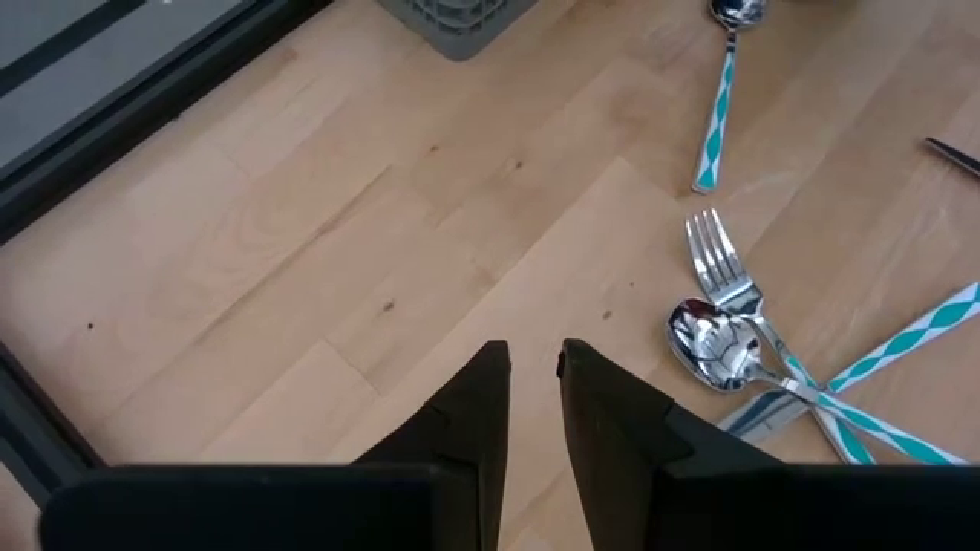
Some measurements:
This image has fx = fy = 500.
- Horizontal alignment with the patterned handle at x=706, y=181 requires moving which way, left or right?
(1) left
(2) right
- 2
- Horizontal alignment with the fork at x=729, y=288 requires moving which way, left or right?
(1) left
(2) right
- 2
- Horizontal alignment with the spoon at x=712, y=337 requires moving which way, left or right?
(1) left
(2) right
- 2
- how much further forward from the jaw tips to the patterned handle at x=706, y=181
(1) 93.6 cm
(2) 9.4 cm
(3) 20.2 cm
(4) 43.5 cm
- 3
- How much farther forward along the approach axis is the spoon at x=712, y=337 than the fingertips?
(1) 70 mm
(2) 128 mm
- 2
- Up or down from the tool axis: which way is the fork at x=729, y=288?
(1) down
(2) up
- 1
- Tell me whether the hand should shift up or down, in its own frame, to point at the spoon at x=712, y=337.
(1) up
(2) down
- 2
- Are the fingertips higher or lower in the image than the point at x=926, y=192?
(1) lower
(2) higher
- 1
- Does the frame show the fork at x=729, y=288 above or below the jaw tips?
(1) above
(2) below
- 1
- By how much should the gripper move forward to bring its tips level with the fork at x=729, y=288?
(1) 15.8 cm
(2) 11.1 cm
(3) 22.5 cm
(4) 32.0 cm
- 1
